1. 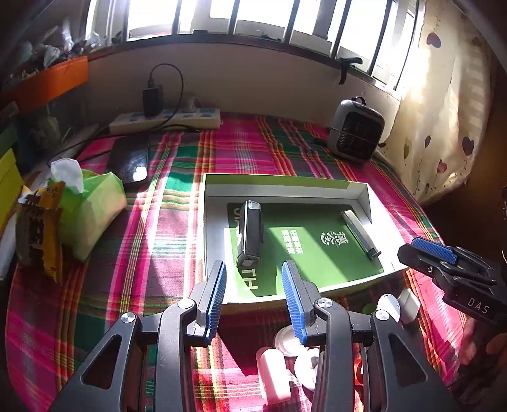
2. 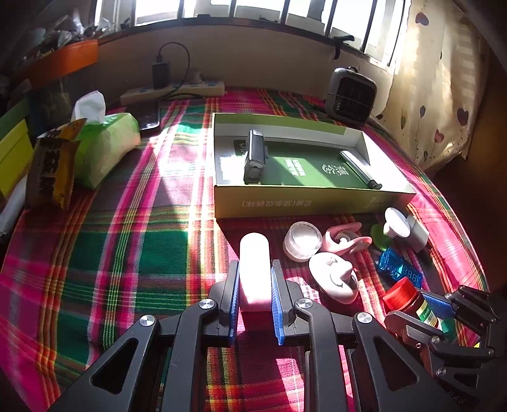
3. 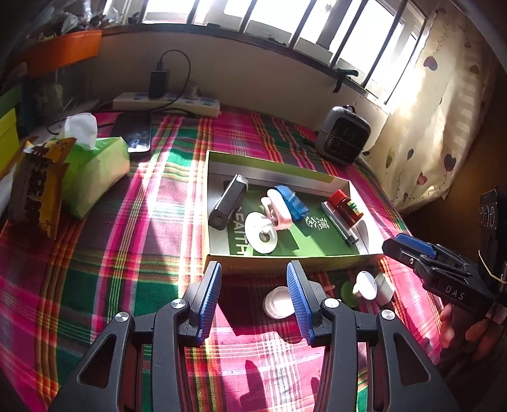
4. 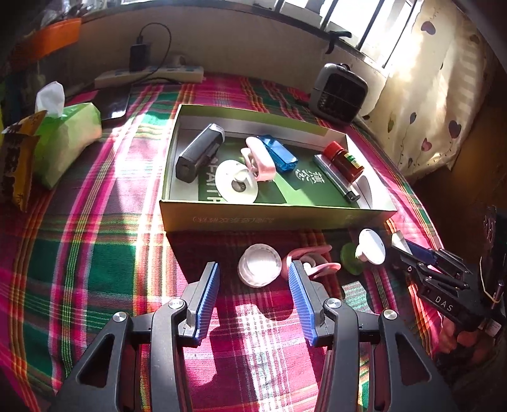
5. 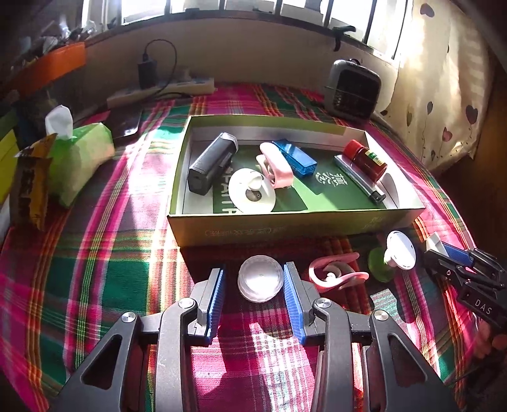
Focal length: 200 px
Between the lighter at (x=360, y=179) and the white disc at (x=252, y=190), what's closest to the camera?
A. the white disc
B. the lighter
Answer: A. the white disc
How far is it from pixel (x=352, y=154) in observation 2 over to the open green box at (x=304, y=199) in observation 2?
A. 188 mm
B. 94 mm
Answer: A. 188 mm
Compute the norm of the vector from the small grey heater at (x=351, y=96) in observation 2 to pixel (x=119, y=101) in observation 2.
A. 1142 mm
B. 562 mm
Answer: B. 562 mm
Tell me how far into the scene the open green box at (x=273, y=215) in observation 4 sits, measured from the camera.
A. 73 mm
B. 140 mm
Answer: B. 140 mm
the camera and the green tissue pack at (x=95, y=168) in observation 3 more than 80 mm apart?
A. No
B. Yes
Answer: B. Yes
